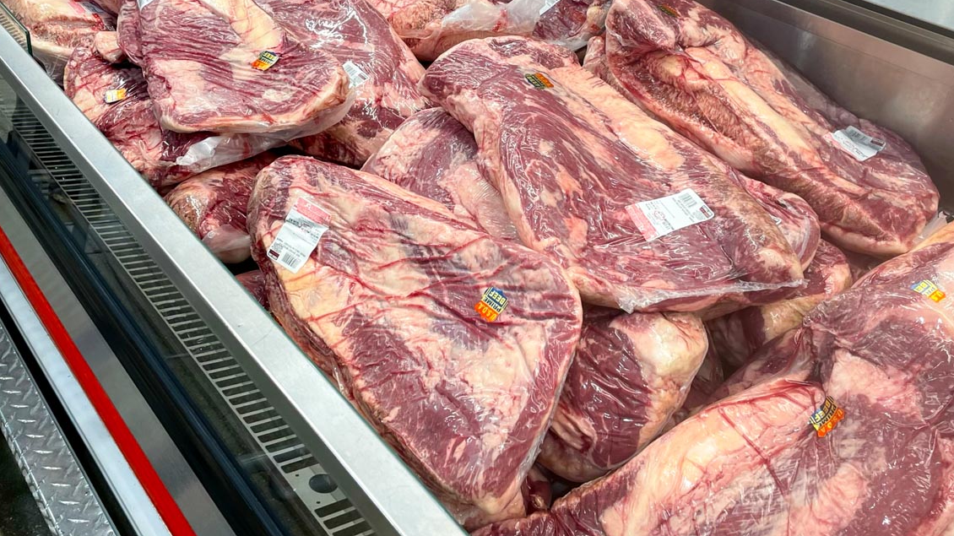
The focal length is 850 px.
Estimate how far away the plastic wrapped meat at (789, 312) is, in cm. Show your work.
Edges: (714, 352), (846, 256)
Actual span: about 35.0 cm
Apparent span = sqrt((846 - 714)^2 + (352 - 256)^2) = 163 px
Distance = focal length * actual span / apparent span = 850 * 35.0 / 163 = 182.5 cm
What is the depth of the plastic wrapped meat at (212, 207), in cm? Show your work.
Edges: (272, 153), (223, 262)
Actual span: about 28.2 cm
Apparent span = sqrt((272 - 223)^2 + (262 - 153)^2) = 120 px
Distance = focal length * actual span / apparent span = 850 * 28.2 / 120 = 199.8 cm
